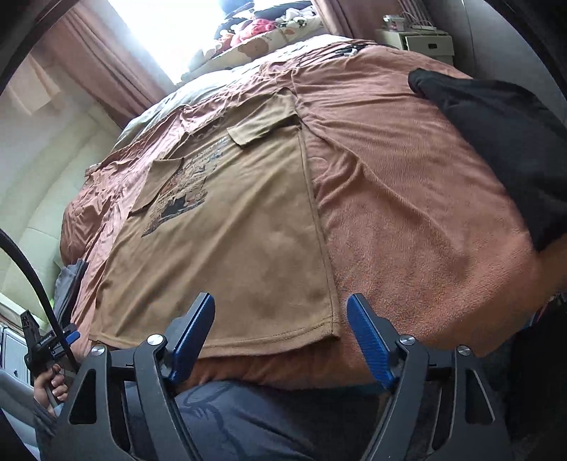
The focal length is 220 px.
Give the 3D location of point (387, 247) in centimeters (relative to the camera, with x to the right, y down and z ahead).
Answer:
(10.0, 1.1, 19.3)

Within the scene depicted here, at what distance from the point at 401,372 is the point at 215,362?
0.200 metres

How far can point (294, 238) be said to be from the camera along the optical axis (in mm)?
242

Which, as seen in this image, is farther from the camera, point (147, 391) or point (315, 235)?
point (315, 235)

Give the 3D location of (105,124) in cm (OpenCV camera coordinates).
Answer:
(-158.8, -100.9, 137.0)

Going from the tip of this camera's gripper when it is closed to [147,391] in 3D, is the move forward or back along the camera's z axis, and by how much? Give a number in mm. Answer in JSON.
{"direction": "back", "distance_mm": 82}

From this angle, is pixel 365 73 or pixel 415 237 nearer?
pixel 415 237

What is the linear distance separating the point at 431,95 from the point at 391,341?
1.194 feet

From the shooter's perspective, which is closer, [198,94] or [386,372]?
[386,372]

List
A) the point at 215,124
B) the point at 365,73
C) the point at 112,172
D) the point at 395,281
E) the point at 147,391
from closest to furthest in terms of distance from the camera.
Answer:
1. the point at 147,391
2. the point at 395,281
3. the point at 365,73
4. the point at 215,124
5. the point at 112,172

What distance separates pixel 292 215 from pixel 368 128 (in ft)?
0.576

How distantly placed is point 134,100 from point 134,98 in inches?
1.01

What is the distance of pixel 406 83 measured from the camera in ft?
0.991

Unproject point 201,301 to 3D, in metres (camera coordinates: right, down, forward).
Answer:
(-0.040, 0.033, 0.105)

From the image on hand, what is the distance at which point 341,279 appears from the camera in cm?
19.8

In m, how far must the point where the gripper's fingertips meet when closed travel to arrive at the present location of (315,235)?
0.115

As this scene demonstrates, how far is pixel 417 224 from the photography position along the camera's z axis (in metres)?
0.188

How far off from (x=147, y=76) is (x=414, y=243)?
2.068m

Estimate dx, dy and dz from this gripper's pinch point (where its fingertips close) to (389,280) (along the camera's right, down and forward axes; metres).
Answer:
(0.095, 0.003, 0.048)

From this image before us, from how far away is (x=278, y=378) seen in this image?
0.595ft

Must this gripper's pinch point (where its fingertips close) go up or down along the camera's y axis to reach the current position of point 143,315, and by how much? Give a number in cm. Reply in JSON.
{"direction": "down", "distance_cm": 7.7}

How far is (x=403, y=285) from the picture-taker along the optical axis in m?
0.170

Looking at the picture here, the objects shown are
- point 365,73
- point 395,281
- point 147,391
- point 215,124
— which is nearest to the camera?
point 147,391

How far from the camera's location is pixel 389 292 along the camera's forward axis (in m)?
0.172

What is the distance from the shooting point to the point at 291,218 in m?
0.258

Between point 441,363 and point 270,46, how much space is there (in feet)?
5.882

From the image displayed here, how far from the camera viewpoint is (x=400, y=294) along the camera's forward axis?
0.167 m
